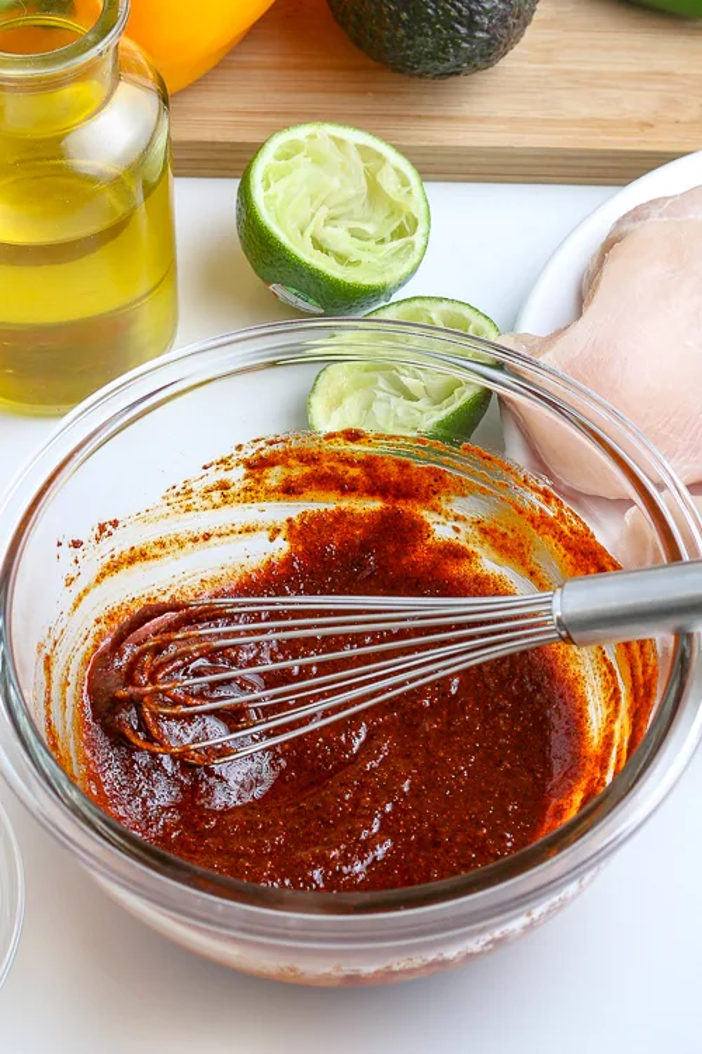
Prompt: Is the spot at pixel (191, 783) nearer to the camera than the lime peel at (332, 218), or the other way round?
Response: Of the lime peel at (332, 218) and the spot at pixel (191, 783), the lower depth value goes to the spot at pixel (191, 783).

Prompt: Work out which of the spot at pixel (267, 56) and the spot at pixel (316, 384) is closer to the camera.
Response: Measured from the camera, the closer of the spot at pixel (267, 56) and the spot at pixel (316, 384) is the spot at pixel (316, 384).

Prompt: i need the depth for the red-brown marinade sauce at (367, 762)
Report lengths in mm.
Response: The z-distance from the camera to the red-brown marinade sauce at (367, 762) is 451 mm.

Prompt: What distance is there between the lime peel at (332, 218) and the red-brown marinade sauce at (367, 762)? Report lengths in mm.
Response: The 3D distance between the lime peel at (332, 218) and the red-brown marinade sauce at (367, 762) comes to 175 mm.

